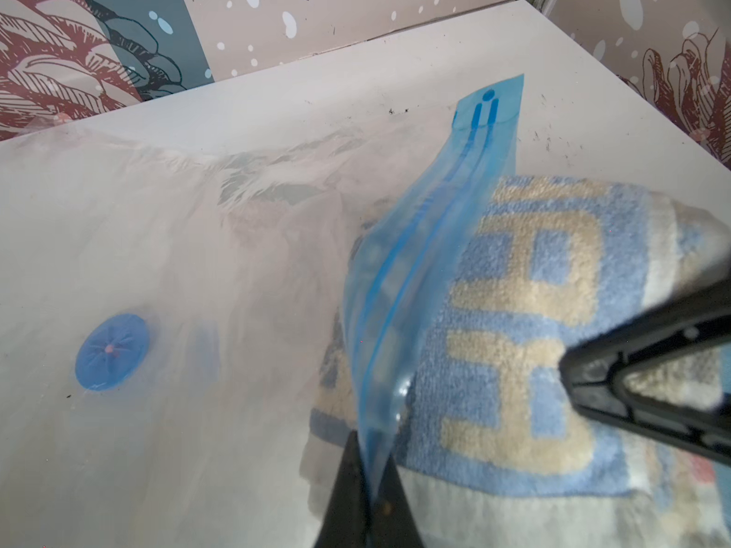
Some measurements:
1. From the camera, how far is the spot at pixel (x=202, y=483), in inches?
8.5
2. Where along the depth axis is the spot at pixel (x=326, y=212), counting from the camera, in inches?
12.3
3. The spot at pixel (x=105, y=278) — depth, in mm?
266
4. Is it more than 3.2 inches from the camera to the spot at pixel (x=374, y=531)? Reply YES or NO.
NO.
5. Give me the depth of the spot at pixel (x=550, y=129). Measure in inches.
15.4
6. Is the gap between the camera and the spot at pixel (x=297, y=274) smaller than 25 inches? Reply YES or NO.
YES.
